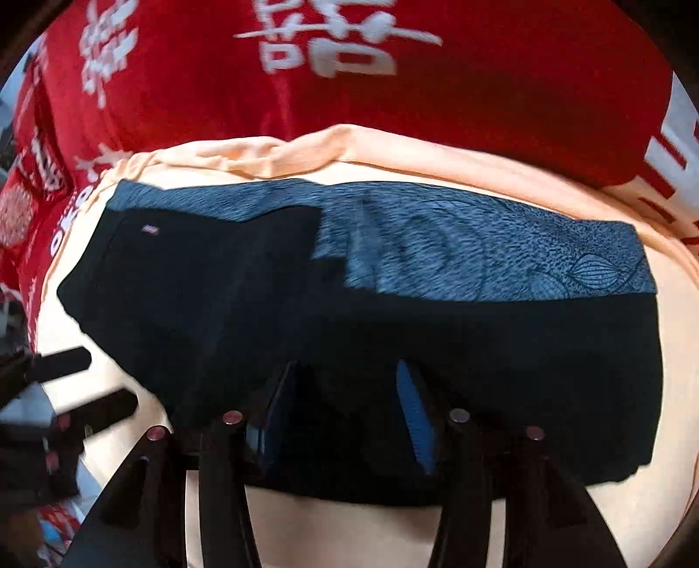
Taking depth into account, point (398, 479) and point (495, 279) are 0.11 m apart.
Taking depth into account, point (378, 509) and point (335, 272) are 0.13 m apart.
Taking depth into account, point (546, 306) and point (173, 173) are 0.40 m apart.
